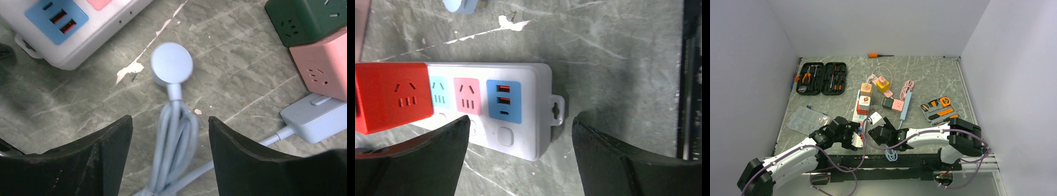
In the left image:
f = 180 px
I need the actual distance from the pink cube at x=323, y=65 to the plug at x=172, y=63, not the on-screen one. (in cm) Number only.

14.2

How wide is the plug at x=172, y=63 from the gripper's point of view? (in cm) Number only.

3.4

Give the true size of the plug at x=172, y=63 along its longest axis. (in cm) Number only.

4.9

